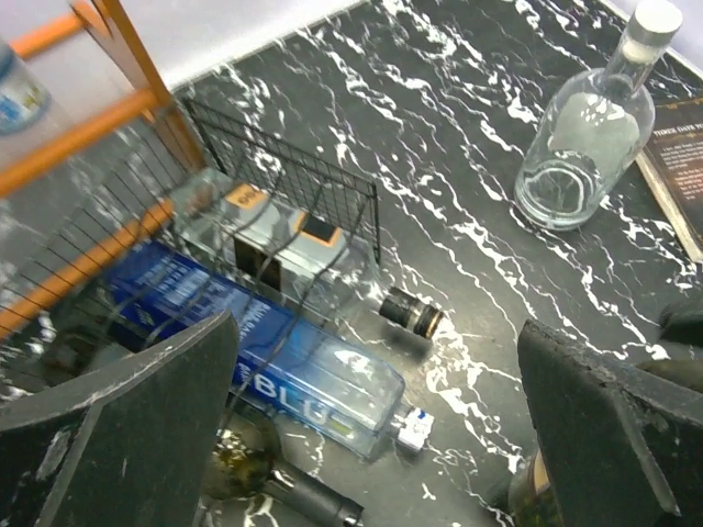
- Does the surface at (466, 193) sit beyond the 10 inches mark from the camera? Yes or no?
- Yes.
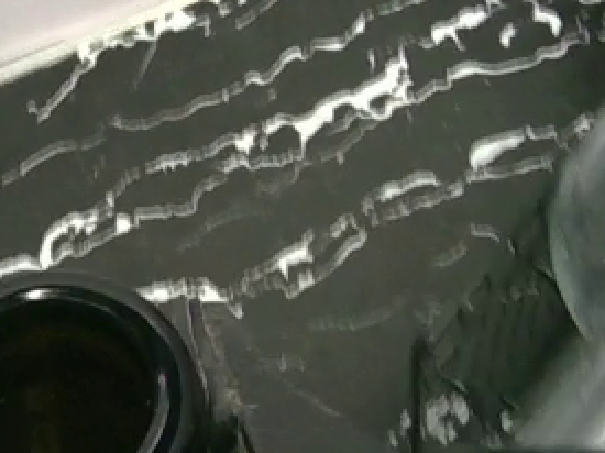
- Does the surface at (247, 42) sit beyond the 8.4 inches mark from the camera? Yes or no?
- Yes.
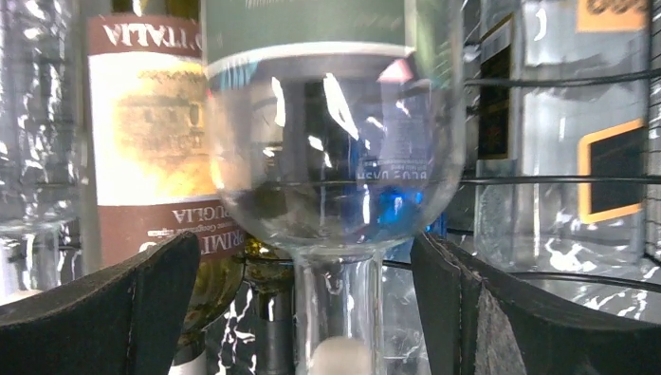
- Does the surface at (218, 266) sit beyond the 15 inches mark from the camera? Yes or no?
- No.
